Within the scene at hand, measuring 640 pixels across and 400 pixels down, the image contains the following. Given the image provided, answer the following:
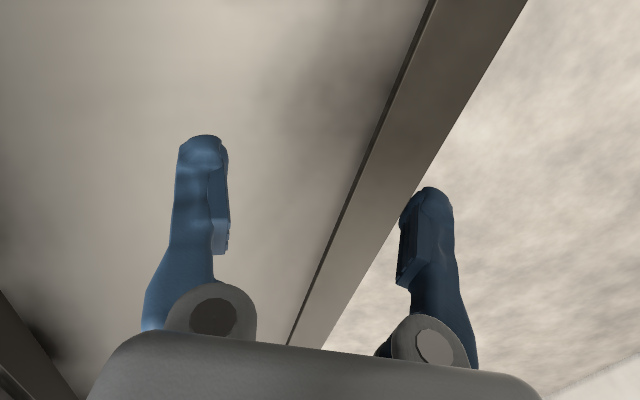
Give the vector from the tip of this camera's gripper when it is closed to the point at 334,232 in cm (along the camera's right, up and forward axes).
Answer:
(1.3, -3.8, 16.3)

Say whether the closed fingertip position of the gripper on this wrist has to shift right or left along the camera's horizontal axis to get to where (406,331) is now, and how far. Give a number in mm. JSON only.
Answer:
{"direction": "right", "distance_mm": 20}

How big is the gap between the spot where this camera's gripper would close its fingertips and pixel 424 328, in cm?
6.7

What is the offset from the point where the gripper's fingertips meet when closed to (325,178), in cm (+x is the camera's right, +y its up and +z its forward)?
(0.4, 1.2, 13.4)

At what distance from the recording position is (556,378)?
2.537 meters

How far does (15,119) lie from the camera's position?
22.5 centimetres

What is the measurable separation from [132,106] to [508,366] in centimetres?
305.4

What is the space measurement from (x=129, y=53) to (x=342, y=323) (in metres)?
2.027

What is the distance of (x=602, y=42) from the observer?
2.980 ft

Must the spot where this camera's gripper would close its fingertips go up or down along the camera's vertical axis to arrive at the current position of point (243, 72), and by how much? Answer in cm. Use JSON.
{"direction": "up", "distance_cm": 7.9}

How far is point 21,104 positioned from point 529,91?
1240 mm

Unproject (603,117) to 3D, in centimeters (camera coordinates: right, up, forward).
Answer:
(99.7, 29.0, 106.0)

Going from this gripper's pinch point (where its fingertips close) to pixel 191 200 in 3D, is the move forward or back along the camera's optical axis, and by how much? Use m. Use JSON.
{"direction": "back", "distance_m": 0.035}

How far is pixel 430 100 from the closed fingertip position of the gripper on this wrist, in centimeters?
12.2

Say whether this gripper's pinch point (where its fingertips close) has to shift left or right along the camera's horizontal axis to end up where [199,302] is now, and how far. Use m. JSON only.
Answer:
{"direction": "left", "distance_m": 0.026}

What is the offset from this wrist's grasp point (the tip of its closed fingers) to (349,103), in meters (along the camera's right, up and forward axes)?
(0.021, 0.062, 0.092)

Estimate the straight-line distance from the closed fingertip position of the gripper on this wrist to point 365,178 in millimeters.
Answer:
125

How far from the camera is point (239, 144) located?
9.32 inches

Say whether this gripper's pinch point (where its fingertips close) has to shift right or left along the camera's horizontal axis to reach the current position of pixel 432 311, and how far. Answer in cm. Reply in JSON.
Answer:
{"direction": "right", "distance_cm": 3.0}

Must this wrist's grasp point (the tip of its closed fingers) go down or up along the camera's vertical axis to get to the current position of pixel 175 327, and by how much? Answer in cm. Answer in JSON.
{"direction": "down", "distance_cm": 3.2}
